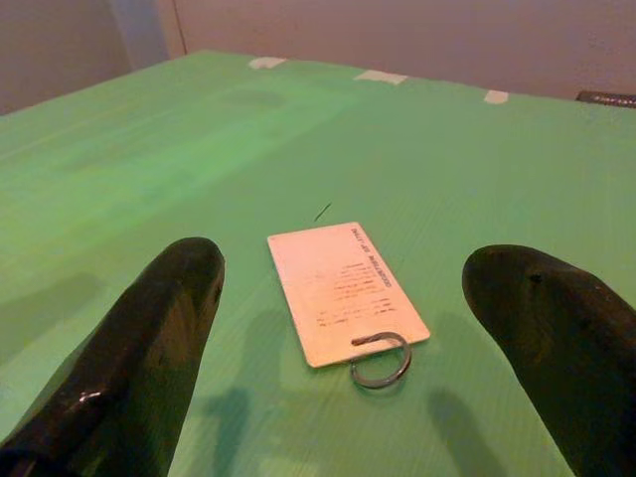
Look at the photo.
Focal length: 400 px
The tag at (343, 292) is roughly 5.3 centimetres across.
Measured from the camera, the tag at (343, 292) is 18.8 centimetres away.
